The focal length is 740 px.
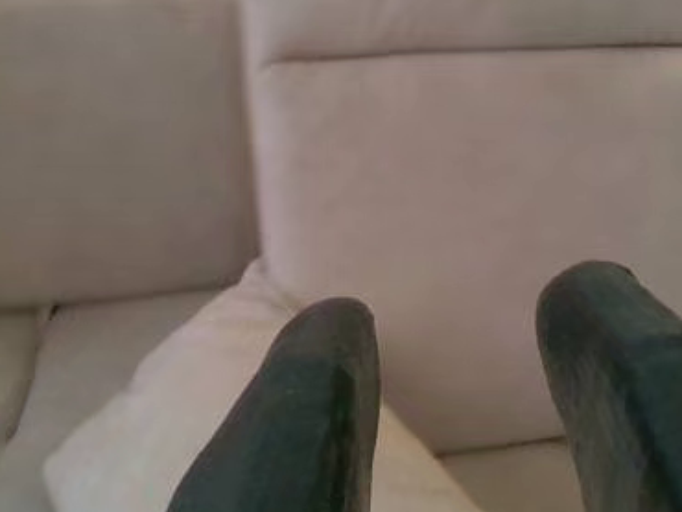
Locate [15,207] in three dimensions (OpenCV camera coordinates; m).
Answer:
(-0.378, -0.056, 0.882)

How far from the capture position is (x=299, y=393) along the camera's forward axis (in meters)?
0.070

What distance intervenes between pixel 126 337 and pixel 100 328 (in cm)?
3.8

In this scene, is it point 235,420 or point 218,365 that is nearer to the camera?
point 235,420

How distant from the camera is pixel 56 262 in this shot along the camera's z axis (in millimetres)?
912

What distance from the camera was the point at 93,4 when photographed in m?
0.856

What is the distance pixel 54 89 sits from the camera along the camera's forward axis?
33.94 inches

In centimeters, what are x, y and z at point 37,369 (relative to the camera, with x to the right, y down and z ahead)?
(-33.7, 12.7, 84.7)

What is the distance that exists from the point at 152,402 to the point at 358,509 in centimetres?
59.8

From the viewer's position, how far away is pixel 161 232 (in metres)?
0.930

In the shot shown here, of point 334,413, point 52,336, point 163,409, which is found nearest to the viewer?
point 334,413

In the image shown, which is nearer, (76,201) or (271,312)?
(271,312)

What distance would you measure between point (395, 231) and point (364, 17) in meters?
0.188

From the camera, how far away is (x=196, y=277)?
96.3cm

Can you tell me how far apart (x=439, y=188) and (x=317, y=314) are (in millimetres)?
587

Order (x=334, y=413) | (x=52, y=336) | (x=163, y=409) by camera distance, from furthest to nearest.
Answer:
(x=52, y=336) → (x=163, y=409) → (x=334, y=413)

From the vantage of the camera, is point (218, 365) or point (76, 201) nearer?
point (218, 365)

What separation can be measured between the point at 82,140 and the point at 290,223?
357 millimetres

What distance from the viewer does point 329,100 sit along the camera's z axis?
642 millimetres

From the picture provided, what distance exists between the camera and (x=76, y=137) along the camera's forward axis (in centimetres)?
87.6

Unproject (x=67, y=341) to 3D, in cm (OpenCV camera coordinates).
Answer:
(-31.8, 10.0, 88.3)

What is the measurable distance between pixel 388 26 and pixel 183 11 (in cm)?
34.1

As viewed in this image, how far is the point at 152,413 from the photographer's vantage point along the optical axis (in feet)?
2.046
